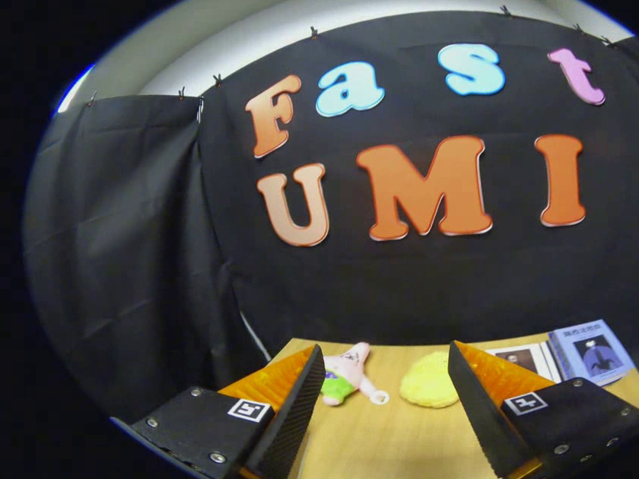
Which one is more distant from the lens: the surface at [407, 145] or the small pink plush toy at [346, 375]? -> The surface at [407, 145] lies farther out.
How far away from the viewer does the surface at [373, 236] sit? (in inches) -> Roughly 29.2 in from the viewpoint.
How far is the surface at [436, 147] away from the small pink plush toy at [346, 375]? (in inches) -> Roughly 28.3 in in a straight line.
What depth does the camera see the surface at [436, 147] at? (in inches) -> Close to 22.5 in.
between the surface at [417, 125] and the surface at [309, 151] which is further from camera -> I'd go with the surface at [309, 151].
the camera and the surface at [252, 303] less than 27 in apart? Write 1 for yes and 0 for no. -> 0
